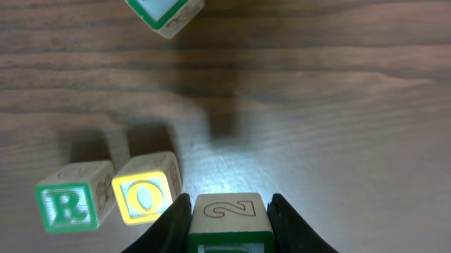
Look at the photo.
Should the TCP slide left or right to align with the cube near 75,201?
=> Left, I think.
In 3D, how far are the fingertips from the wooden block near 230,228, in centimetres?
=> The gap is 2.2 centimetres.
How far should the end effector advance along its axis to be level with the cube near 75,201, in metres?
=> About 0.023 metres.
